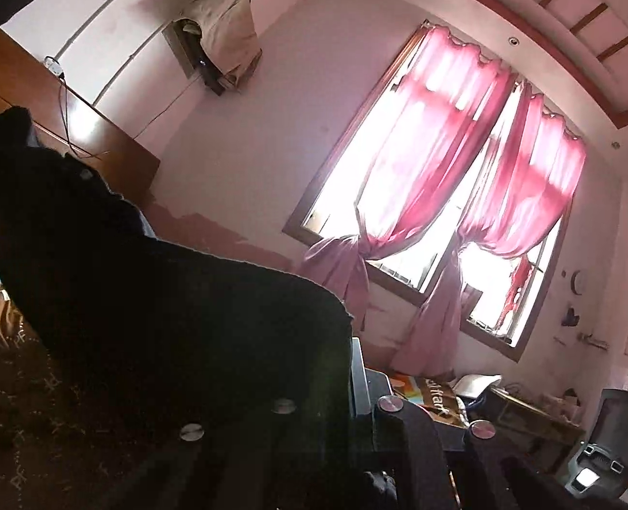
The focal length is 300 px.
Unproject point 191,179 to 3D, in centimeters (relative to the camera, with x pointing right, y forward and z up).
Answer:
(-70.5, 157.1, 43.5)

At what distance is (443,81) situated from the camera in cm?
158.1

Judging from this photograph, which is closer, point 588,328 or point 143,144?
point 143,144

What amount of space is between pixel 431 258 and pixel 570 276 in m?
1.222

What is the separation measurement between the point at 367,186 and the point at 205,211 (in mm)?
887

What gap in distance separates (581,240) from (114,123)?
121.89 inches

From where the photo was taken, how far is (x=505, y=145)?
1524mm

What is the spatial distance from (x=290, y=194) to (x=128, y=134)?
92.6cm

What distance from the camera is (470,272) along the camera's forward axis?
5.368 feet

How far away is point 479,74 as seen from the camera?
1.565m

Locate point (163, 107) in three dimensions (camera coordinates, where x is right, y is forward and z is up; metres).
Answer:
(-0.816, 1.313, 0.799)

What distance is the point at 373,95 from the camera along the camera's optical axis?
161.2 cm

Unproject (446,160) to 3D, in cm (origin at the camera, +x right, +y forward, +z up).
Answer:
(74.4, 152.2, 54.9)

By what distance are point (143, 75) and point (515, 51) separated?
2.406 meters

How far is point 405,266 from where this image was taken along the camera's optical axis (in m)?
1.657

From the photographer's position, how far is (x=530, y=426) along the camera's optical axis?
118.0 cm

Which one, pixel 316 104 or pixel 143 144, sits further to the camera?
pixel 316 104

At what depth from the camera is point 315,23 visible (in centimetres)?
166.7

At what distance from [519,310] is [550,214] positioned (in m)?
0.695

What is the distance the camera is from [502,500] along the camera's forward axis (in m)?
0.037

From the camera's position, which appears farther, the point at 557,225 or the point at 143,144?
the point at 557,225
